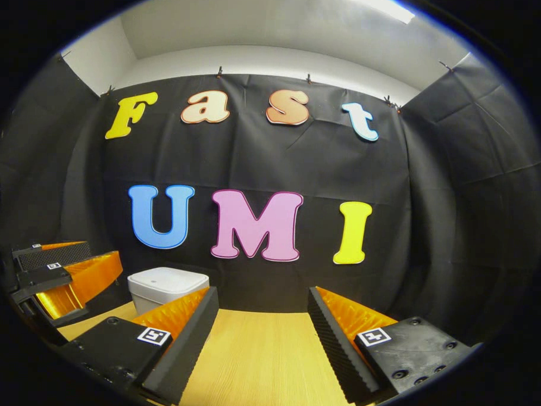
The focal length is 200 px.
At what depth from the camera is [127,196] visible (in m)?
0.666

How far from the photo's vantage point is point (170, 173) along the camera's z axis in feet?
2.338

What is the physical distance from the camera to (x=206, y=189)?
0.719m

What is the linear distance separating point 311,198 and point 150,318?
70.4 cm

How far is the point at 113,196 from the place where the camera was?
0.645m

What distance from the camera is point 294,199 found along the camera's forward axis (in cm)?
72.4

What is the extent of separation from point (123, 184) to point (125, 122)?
384 mm

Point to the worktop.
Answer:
(256, 367)

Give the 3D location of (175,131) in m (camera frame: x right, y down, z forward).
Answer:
(-0.421, -0.375, 0.730)

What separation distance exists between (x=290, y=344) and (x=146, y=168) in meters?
0.994

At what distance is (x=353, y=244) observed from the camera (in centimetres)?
73.9

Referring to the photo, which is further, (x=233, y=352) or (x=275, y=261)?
(x=275, y=261)

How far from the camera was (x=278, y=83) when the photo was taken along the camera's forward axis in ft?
2.740

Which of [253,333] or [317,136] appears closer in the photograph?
[253,333]

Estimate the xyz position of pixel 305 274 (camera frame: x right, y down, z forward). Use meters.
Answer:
(0.148, 0.337, 0.735)

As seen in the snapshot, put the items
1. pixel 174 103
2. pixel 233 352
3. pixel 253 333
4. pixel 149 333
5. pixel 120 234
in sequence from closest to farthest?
pixel 149 333 < pixel 233 352 < pixel 253 333 < pixel 120 234 < pixel 174 103

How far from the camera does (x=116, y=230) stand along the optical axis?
0.646m

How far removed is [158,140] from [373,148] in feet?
3.318
